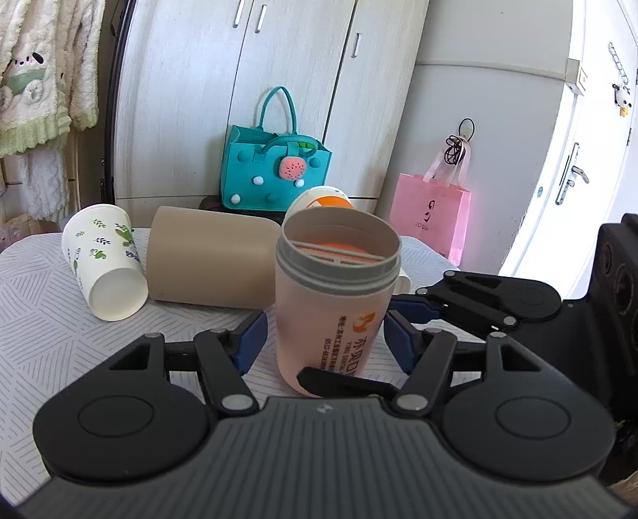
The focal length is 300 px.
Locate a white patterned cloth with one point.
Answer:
(48, 327)

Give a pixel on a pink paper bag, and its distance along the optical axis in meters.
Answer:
[431, 216], 0.929 meters

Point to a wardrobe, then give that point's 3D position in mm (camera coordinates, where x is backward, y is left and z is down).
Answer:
[247, 100], at (-801, 225, -442)

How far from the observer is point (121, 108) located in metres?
0.621

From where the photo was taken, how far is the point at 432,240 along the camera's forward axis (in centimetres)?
92.5

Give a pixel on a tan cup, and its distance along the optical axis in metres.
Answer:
(211, 262), 0.198 metres

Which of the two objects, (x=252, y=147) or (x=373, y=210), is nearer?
(x=252, y=147)

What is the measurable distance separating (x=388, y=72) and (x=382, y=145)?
30.2 centimetres

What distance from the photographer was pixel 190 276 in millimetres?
194

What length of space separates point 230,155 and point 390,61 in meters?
0.727

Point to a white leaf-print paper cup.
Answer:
[106,262]

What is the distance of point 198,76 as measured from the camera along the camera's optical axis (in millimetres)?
690

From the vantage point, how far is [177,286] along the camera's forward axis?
194 millimetres

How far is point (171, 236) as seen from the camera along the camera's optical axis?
0.186 metres

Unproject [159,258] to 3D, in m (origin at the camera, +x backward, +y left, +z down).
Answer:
(-0.181, 0.111, 0.008)

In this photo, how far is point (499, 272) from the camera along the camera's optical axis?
778 mm

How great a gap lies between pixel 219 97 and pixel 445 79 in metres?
0.802

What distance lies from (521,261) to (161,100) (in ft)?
3.859

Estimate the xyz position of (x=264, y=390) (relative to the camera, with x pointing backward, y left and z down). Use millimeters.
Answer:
(-173, 37, 92)

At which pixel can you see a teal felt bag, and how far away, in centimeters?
[275,172], 75.8 centimeters

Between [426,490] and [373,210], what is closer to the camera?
[426,490]

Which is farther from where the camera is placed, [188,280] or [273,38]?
[273,38]

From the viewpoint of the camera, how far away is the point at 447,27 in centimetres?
85.2
